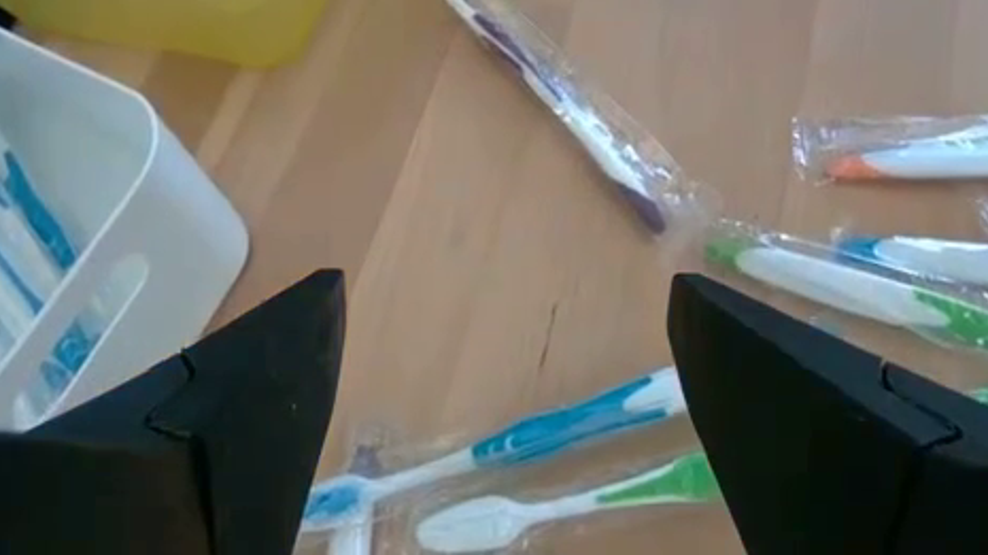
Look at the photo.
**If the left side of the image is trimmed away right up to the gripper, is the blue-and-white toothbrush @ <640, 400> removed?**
no

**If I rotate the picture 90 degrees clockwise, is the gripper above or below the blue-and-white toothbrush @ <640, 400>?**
above

